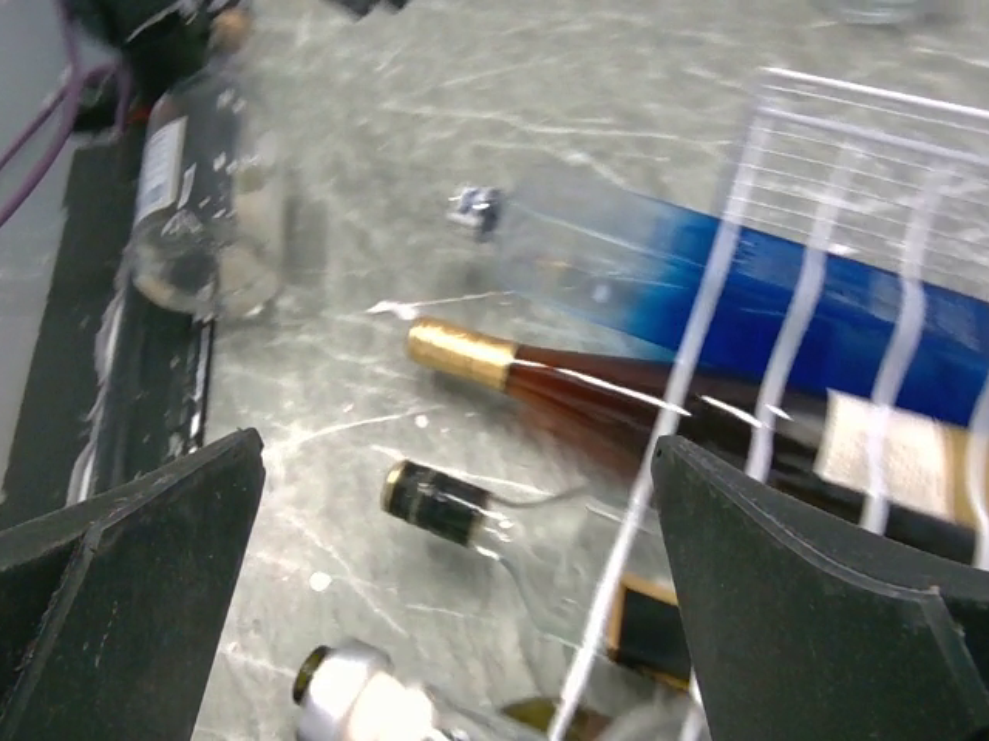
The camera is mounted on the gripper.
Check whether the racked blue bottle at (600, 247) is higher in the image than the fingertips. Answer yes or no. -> Yes
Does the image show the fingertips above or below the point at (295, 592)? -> Above
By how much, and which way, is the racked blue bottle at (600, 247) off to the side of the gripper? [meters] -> right 0.071
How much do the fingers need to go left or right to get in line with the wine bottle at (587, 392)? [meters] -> right 0.062
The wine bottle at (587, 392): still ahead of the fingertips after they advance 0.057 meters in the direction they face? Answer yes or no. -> Yes
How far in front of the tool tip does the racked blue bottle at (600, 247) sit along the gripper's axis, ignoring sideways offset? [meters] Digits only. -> 0.202
